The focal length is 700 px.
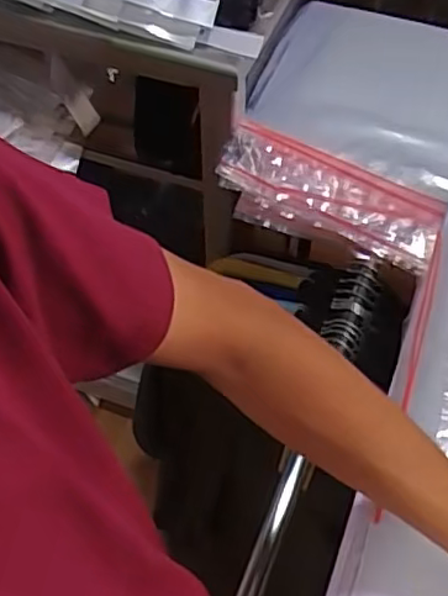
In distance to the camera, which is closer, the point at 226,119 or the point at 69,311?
the point at 69,311

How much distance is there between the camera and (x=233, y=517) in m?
1.072

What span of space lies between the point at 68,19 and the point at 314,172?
32.8cm

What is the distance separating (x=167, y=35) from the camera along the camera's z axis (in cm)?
76.9

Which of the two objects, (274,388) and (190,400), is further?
(190,400)

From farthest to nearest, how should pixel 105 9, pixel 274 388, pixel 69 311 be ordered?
pixel 105 9, pixel 274 388, pixel 69 311

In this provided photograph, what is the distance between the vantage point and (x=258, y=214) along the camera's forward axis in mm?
812

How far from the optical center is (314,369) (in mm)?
428

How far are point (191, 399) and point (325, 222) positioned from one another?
0.419m

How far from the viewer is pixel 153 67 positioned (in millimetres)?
790

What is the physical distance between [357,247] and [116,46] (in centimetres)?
35.2

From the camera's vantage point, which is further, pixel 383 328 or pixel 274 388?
pixel 383 328

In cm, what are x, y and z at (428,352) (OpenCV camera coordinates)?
(16.4, 4.3, 55.3)

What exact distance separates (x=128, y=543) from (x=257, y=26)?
616 millimetres

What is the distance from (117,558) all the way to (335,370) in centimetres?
17.0

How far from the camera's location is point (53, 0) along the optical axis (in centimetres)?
77.6

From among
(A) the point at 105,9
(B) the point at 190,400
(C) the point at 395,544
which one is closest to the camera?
(C) the point at 395,544

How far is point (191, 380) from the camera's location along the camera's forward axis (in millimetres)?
1075

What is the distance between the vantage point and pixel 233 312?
43.5 centimetres

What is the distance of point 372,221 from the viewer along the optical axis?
77.2 centimetres

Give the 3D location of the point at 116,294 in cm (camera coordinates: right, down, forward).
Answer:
(-5.3, -0.2, 34.6)

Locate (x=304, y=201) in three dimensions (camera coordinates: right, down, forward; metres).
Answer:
(0.092, -0.110, 0.791)

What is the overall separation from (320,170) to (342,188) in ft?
0.108
